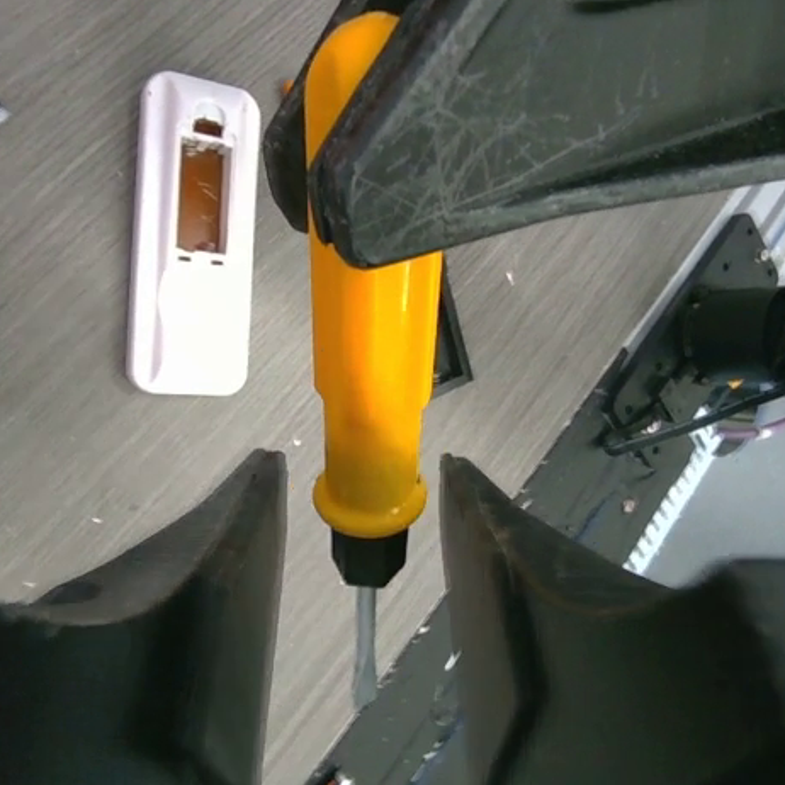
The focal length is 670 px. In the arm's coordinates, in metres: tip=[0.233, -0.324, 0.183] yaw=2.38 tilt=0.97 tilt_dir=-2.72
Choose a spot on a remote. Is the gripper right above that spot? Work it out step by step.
Remote: at (187, 294)
Going straight down, the gripper lands at: (181, 421)
Gap right in the image ≈ -0.004 m
Gap up in the image ≈ 0.053 m
Image right, in the arm's axes = (cos(yaw), sin(yaw)) = (cos(2.38), sin(2.38)) = (-0.724, 0.690)
Image up, in the arm's axes = (-sin(yaw), cos(yaw)) = (-0.690, -0.724)
Move = gap right · image right + gap up · image up = -0.004 · (-0.724, 0.690) + 0.053 · (-0.690, -0.724) = (-0.034, -0.041) m
New position = tip + move = (0.233, -0.324) + (-0.034, -0.041) = (0.199, -0.365) m
Length of the move = √((-0.034)² + (-0.041)²) = 0.053 m
Lined up (within 0.02 m)? 0.053 ≥ 0.02, so no
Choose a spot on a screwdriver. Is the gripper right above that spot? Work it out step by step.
Screwdriver: at (374, 362)
Going straight down, the gripper lands at: (181, 421)
Gap right in the image ≈ -0.026 m, after correcting for the viewing angle (in raw pixels, the point is right of the landing spot)
Gap up in the image ≈ 0.022 m
Image right, in the arm's axes = (cos(yaw), sin(yaw)) = (cos(2.38), sin(2.38)) = (-0.724, 0.690)
Image up, in the arm's axes = (-sin(yaw), cos(yaw)) = (-0.690, -0.724)
Move = gap right · image right + gap up · image up = -0.026 · (-0.724, 0.690) + 0.022 · (-0.690, -0.724) = (0.004, -0.034) m
New position = tip + move = (0.233, -0.324) + (0.004, -0.034) = (0.237, -0.358) m
Length of the move = √(0.004² + (-0.034)²) = 0.034 m
Lined up (within 0.02 m)? 0.034 ≥ 0.02, so no
